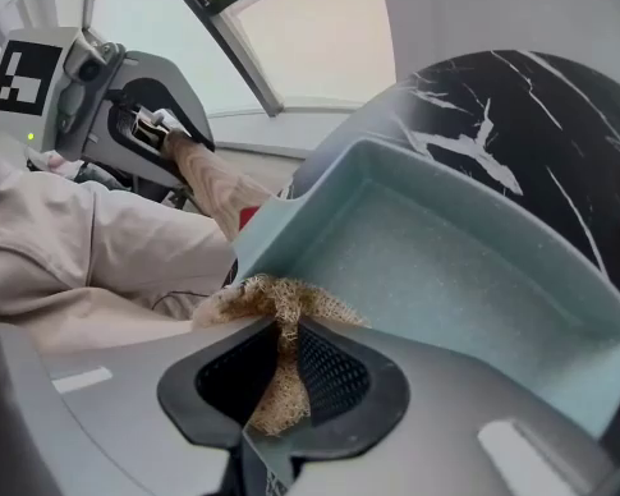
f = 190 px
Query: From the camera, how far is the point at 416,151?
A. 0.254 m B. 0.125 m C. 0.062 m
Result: B
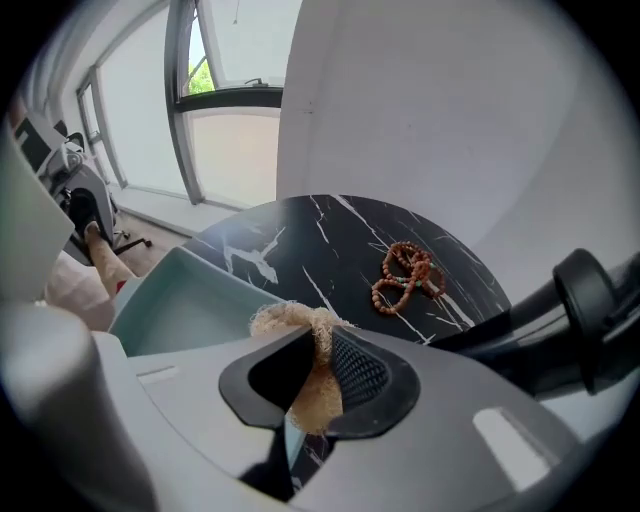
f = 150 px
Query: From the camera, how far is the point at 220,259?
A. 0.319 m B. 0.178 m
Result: B
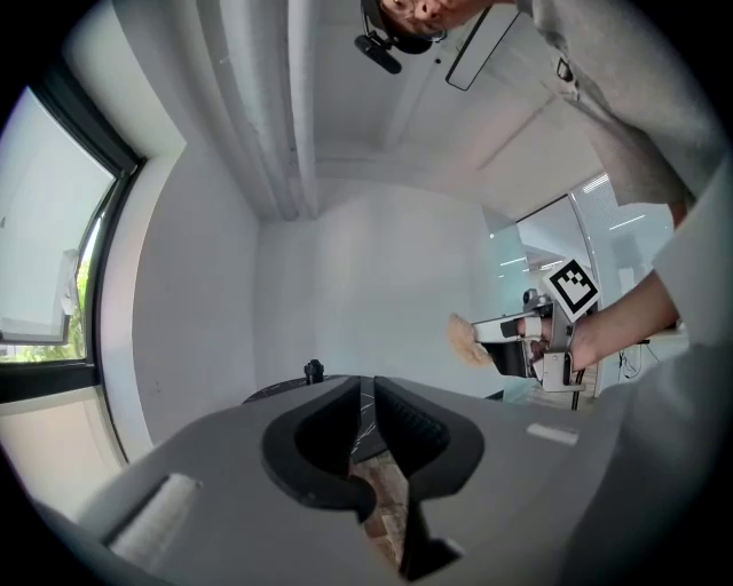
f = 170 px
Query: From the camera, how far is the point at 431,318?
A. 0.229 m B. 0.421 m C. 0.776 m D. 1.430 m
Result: D
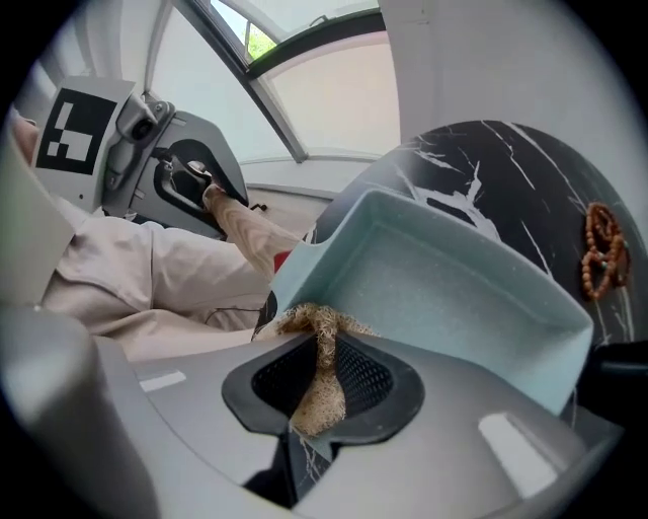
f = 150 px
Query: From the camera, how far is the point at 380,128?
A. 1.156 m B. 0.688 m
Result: B
